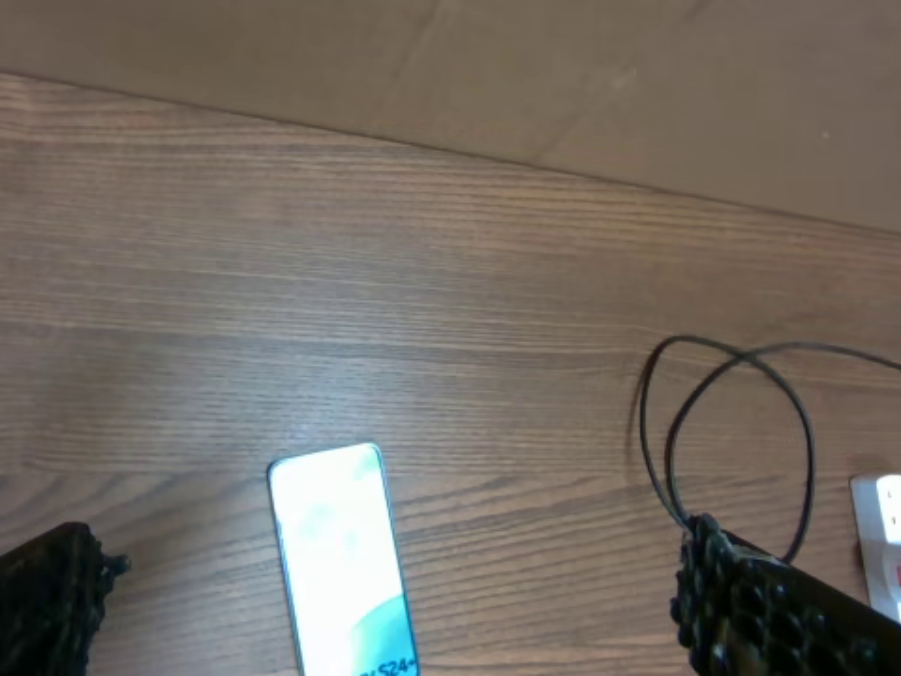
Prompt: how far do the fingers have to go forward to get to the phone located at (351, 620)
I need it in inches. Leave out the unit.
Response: 7.8

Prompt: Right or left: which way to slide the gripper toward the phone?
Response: left

